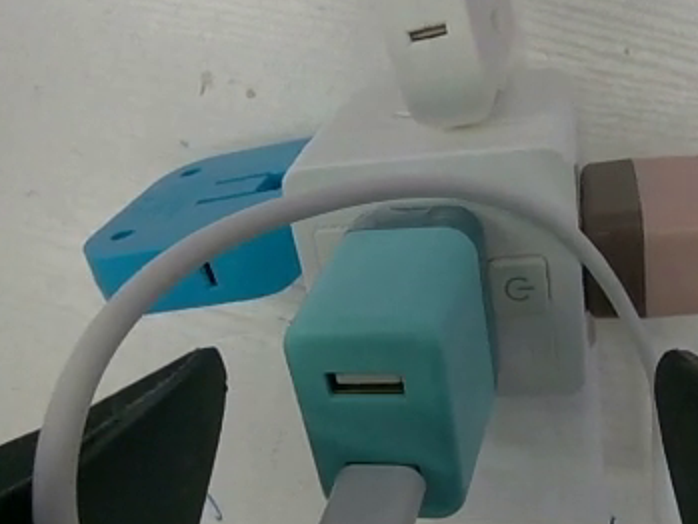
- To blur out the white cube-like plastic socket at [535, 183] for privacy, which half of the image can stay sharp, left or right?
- Left
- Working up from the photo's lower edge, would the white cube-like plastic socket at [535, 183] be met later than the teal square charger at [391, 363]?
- Yes
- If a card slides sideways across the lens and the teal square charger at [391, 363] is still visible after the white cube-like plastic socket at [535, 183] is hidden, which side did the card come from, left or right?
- Right
